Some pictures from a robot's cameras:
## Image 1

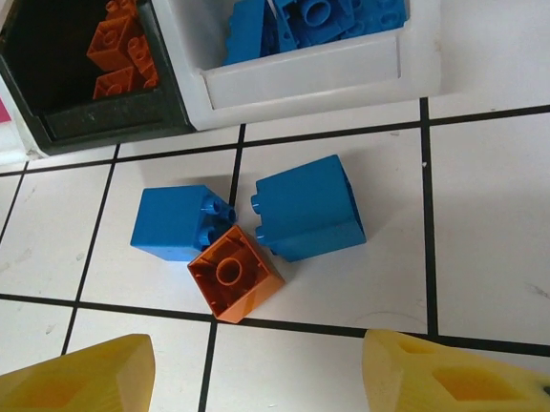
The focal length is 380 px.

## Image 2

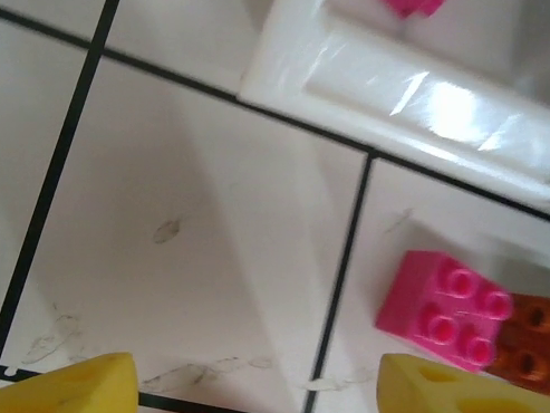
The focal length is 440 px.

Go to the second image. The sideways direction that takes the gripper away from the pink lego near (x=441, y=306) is left.
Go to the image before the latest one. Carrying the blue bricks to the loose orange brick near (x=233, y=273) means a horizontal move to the left in the frame.
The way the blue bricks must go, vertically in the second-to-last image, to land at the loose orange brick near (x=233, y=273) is down.
